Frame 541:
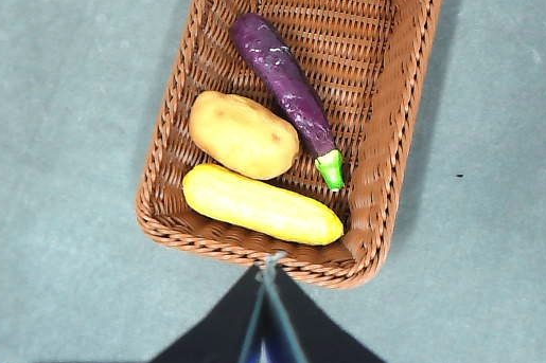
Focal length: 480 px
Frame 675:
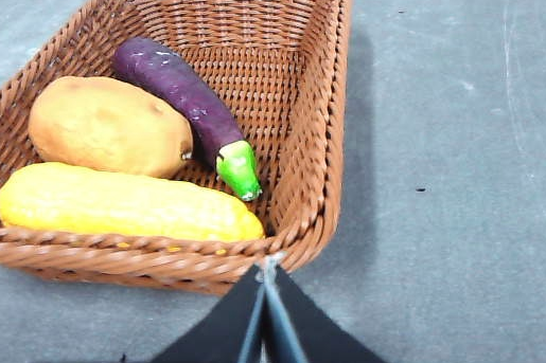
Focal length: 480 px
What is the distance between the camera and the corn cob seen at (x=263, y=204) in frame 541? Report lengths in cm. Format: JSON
{"result_cm": 36.5}
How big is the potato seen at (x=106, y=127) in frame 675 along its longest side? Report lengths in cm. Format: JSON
{"result_cm": 8.6}
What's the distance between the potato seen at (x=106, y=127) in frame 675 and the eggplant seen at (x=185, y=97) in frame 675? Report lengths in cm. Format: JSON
{"result_cm": 5.6}
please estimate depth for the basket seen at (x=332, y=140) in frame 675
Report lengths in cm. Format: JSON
{"result_cm": 22.4}
